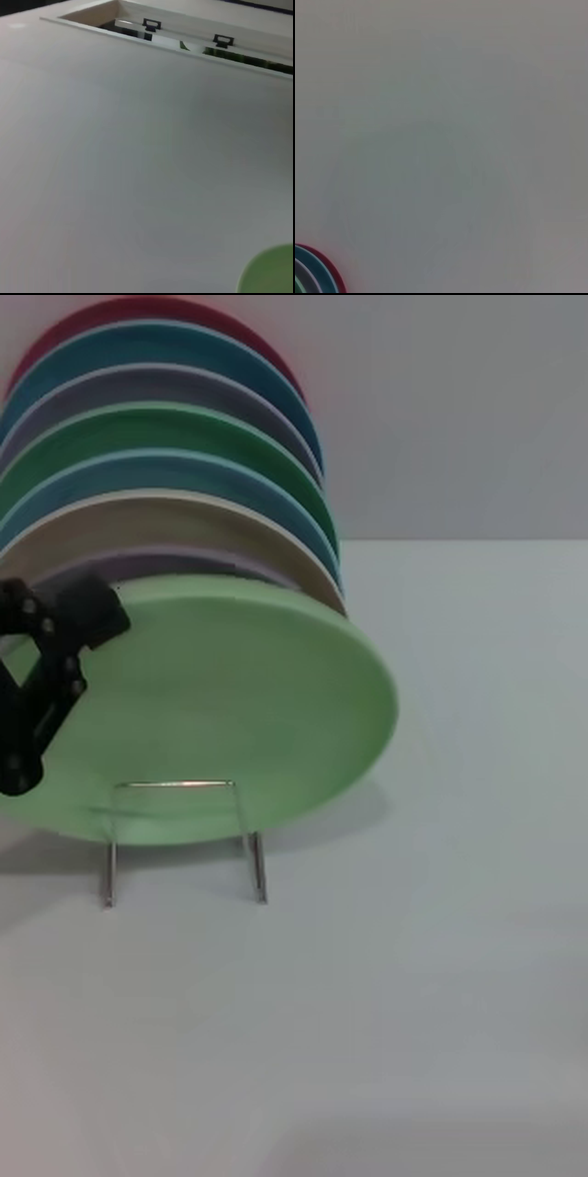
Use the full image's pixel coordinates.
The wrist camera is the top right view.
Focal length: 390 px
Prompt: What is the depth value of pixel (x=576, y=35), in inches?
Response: 20.9

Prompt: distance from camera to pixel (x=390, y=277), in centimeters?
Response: 53.3

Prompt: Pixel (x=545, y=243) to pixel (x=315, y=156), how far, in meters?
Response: 0.345

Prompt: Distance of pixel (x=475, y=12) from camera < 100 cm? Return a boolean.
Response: True

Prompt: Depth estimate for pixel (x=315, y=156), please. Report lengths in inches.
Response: 22.5

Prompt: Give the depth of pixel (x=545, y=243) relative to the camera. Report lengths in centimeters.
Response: 50.8

